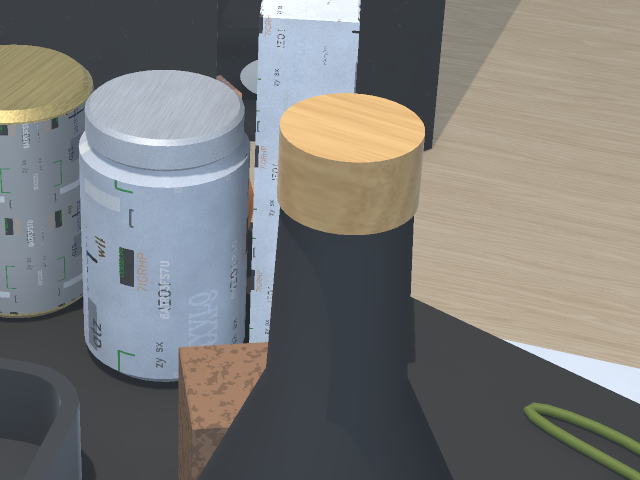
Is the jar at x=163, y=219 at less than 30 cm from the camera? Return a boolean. False
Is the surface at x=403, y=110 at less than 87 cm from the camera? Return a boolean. True
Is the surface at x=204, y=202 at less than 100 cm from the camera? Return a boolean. True
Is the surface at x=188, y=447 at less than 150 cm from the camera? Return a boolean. True
